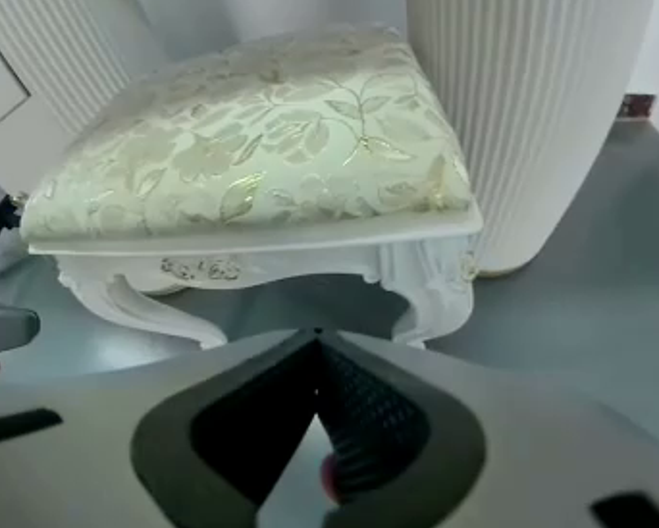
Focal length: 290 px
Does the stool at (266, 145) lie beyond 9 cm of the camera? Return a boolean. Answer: true
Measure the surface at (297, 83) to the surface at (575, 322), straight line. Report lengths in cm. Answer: 57.4 cm
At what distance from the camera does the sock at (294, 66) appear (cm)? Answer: not in view
